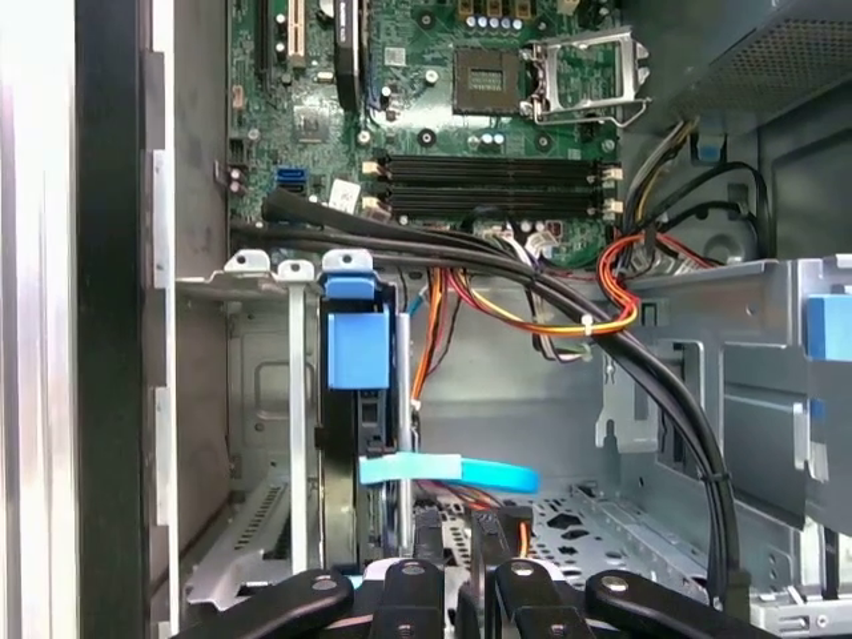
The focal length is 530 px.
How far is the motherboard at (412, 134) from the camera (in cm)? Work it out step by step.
True size ≈ 24.3 cm
Endpoints: (229, 134), (617, 134)
Apparent size = 617 - 229 = 388 px
Distance from the camera = focal length × true size / apparent size = 530 × 24.3 / 388 = 33.2 cm
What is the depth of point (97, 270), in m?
0.160
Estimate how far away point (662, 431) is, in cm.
30.5
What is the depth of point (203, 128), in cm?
27.4
